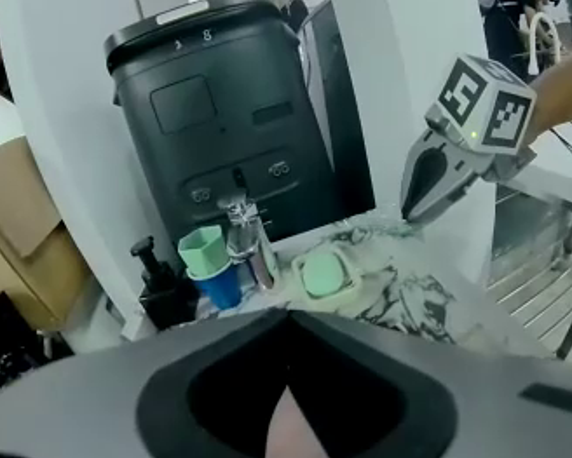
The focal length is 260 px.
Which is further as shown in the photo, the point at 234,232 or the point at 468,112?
the point at 234,232

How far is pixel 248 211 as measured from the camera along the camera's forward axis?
357mm

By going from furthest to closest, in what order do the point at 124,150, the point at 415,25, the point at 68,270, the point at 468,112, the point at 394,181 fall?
1. the point at 124,150
2. the point at 68,270
3. the point at 394,181
4. the point at 415,25
5. the point at 468,112

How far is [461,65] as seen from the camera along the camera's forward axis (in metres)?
0.194

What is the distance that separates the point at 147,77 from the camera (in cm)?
56.9

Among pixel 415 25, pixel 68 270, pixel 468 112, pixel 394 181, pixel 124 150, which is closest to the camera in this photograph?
pixel 468 112

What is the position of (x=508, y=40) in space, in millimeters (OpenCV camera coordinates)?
(1812, -1437, 1394)

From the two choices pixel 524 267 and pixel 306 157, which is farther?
pixel 524 267

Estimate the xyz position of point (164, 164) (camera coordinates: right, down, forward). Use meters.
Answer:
(-0.339, -0.174, 0.679)

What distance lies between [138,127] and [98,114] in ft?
0.865

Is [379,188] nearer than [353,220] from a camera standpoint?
No

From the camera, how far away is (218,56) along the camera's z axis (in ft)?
1.887

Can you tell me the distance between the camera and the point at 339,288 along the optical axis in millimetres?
362

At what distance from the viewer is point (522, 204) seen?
826 millimetres

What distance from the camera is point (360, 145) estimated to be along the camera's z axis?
3.046 feet

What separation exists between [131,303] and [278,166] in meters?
0.626

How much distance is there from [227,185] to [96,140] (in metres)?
0.470

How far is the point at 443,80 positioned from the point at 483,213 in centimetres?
43.6

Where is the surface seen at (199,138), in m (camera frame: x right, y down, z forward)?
(-0.233, -0.239, 0.656)

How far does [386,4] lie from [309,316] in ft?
1.547

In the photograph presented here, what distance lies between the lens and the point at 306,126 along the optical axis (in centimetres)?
71.5

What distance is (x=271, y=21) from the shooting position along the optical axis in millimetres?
584

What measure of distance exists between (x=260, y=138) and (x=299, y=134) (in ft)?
0.366
